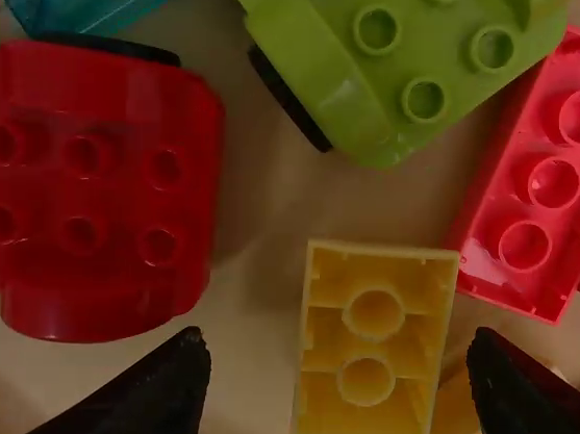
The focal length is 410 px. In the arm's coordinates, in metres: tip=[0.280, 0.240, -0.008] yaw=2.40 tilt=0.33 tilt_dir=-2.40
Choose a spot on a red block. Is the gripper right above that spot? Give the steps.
Red block: at (554, 179)
Going straight down, the gripper lands at: (336, 351)
Error right in the picture: about 0.055 m
Error up in the picture: about 0.039 m
Picture right, in the arm's axes = (cos(yaw), sin(yaw)) = (cos(2.40), sin(2.40)) = (-0.737, 0.675)
Picture up, in the arm's axes = (-sin(yaw), cos(yaw)) = (-0.675, -0.737)
Move = error right * picture right + error up * picture up = 0.055 * (-0.737, 0.675) + 0.039 * (-0.675, -0.737) = (-0.067, 0.008) m
Goal = tip + move = (0.280, 0.240) + (-0.067, 0.008) = (0.213, 0.248) m
Length of the move = sqrt((-0.067)^2 + 0.008^2) = 0.067 m
Lined up (within 0.02 m)? 0.067 >= 0.02, so no
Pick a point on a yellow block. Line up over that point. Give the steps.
Yellow block: at (373, 316)
Going straight down, the gripper lands at: (336, 351)
Error right in the picture: about 0.008 m
Error up in the picture: about 0.010 m
Picture right, in the arm's axes = (cos(yaw), sin(yaw)) = (cos(2.40), sin(2.40)) = (-0.737, 0.675)
Picture up, in the arm's axes = (-sin(yaw), cos(yaw)) = (-0.675, -0.737)
Move = error right * picture right + error up * picture up = 0.008 * (-0.737, 0.675) + 0.010 * (-0.675, -0.737) = (-0.013, -0.002) m
Goal = tip + move = (0.280, 0.240) + (-0.013, -0.002) = (0.267, 0.238) m
Length of the move = sqrt((-0.013)^2 + (-0.002)^2) = 0.013 m
Lined up before moving (within 0.02 m)? 0.013 < 0.02, so yes
